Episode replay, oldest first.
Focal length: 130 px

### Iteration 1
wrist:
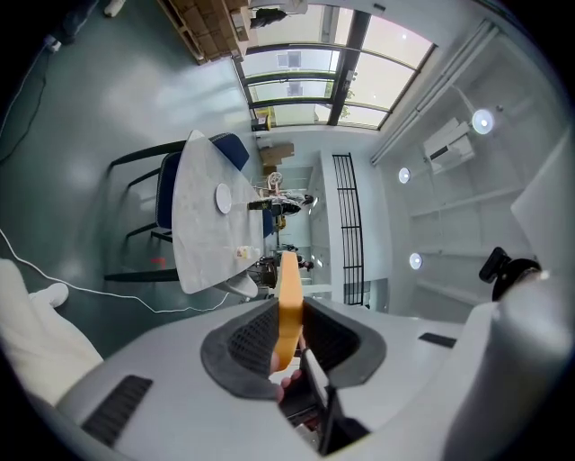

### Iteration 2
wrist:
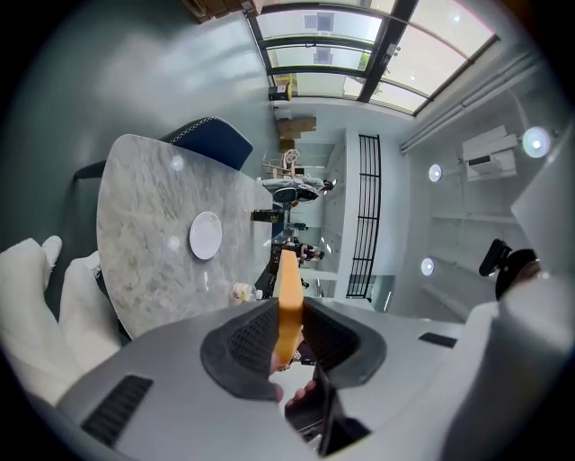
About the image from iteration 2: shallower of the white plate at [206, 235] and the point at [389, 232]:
the white plate at [206, 235]
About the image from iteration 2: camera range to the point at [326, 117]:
3.11 m
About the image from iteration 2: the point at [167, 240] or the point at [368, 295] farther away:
the point at [368, 295]
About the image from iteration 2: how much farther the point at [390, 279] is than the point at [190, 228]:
4.14 m
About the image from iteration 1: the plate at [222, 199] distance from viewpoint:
0.64 m
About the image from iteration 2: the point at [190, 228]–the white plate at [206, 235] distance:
0.07 m
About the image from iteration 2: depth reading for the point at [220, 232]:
0.49 m
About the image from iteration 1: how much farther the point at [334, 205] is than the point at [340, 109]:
1.77 m
